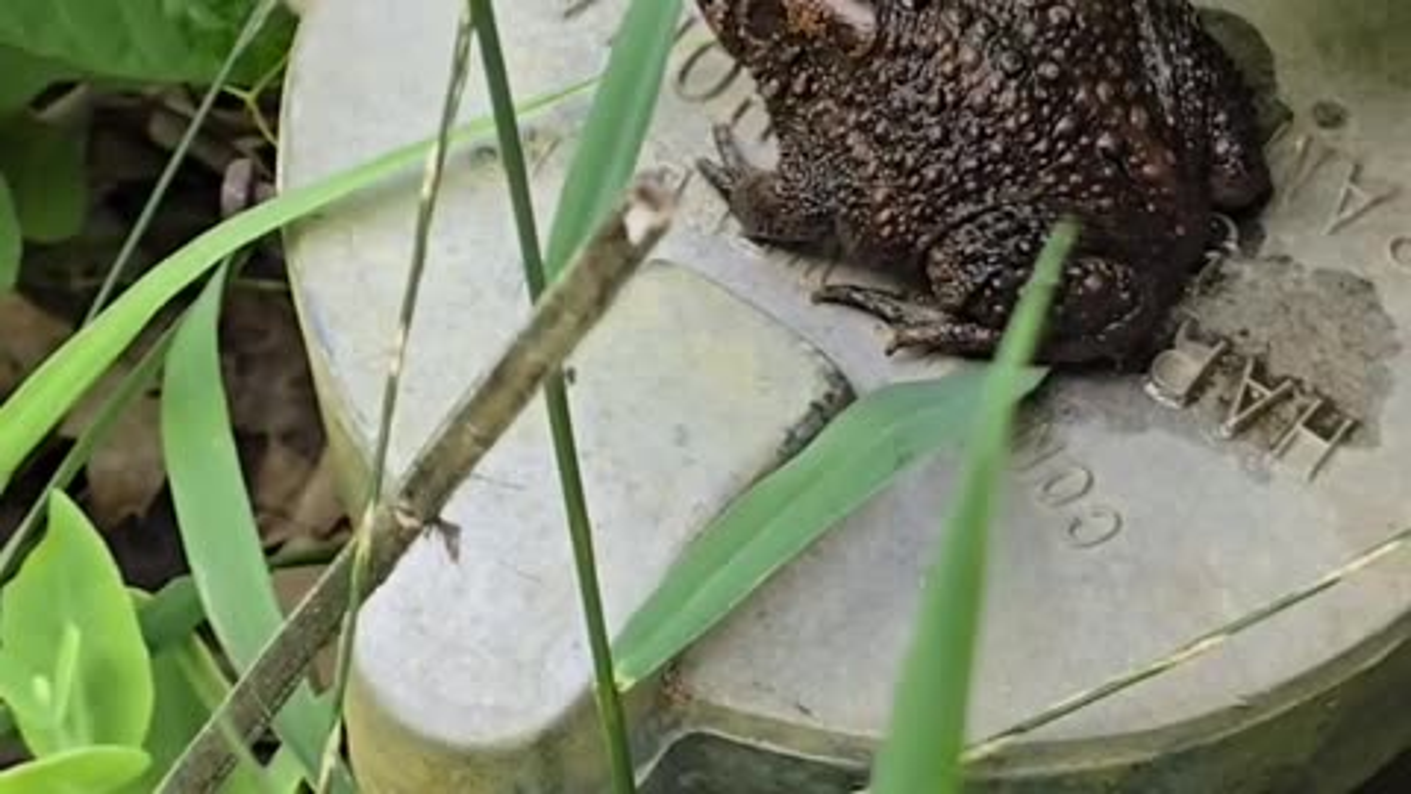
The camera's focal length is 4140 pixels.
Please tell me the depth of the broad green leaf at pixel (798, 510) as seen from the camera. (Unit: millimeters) roughly 514 mm
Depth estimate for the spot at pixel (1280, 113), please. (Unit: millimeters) roughly 597 mm
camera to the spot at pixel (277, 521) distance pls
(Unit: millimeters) roughly 731 mm
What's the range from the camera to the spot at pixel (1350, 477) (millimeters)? roughly 563 mm
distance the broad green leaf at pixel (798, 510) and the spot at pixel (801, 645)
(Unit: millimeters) roughly 44 mm
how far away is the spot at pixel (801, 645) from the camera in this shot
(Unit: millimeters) roughly 553 mm
